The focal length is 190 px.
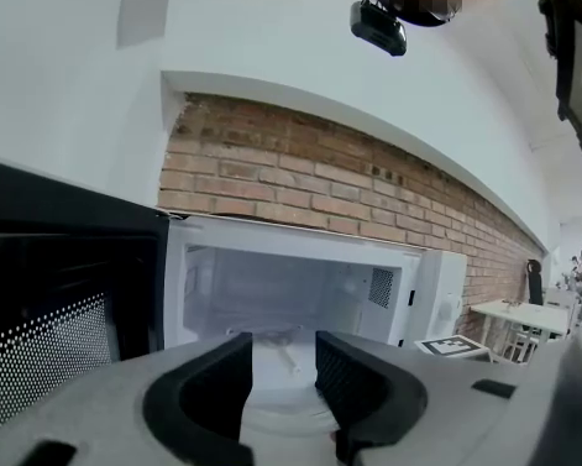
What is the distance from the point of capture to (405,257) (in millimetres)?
236

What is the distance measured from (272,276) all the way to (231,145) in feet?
1.37

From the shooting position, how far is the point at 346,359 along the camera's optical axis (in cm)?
7.7

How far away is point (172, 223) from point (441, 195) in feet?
3.54

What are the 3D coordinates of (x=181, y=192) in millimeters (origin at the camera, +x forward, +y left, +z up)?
(495, 324, 124)

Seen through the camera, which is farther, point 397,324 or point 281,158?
point 281,158

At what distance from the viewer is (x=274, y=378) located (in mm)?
216

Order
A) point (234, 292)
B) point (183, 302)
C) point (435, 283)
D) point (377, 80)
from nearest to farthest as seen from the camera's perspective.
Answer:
point (183, 302), point (435, 283), point (234, 292), point (377, 80)

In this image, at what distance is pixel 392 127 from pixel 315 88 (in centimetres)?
28.8

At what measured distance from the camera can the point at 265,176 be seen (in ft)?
1.85

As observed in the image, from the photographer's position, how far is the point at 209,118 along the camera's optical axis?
520 millimetres

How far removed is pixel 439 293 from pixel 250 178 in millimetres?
534

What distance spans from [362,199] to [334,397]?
652 mm

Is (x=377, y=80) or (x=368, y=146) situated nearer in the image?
(x=377, y=80)

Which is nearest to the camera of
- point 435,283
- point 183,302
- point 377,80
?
point 183,302

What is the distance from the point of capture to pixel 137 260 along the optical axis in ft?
0.37

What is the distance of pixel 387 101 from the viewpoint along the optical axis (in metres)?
0.50

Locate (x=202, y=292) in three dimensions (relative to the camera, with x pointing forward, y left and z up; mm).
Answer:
(375, 197, -131)

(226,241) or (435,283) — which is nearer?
(226,241)

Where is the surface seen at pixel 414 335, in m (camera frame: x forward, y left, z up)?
(0.226, -0.185, -0.150)

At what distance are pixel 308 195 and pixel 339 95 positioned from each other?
1.044ft

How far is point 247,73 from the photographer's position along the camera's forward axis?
40.3 cm

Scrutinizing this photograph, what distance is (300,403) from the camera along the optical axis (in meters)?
0.20
